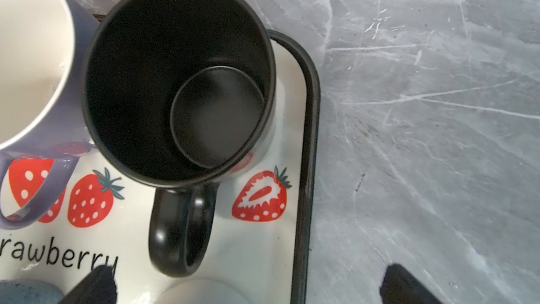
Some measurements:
Does the strawberry tray at [303, 149] lie left or right of the jaws?
With respect to the fingers, the strawberry tray at [303, 149] is located on the right.

How far ahead of the fingertips, in the direction they point, is the strawberry tray at [303, 149]? (in metres)
For the fingertips to be even with the strawberry tray at [303, 149], the arm must advance 0.098 metres.

